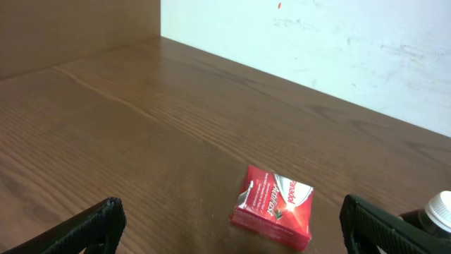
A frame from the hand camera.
Input: Which way across the photo must the red box @ 273,207 be dragged so that it reaches the dark bottle? Answer right or left.
Output: right
Input: Is the width of the red box @ 273,207 under 200 millimetres? Return a boolean.
Output: true
